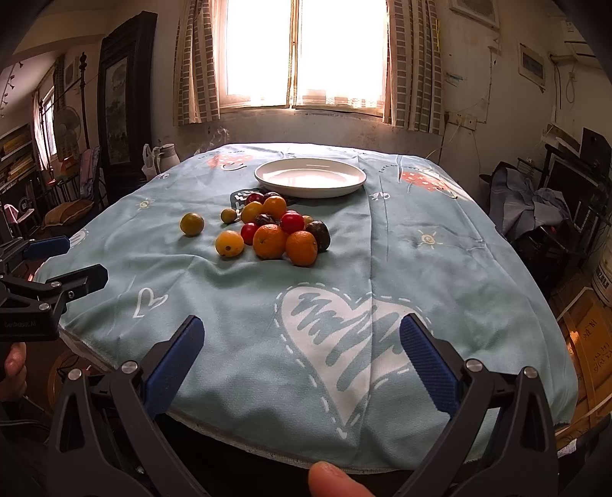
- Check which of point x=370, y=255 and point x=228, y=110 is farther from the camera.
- point x=228, y=110
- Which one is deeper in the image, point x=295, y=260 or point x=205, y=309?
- point x=295, y=260
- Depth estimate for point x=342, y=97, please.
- roughly 111 cm
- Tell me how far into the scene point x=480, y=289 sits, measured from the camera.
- roughly 23 cm
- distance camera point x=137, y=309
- roughly 21 cm
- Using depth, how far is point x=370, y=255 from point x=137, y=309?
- roughly 29 cm
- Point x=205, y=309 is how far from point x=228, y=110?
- roughly 143 cm
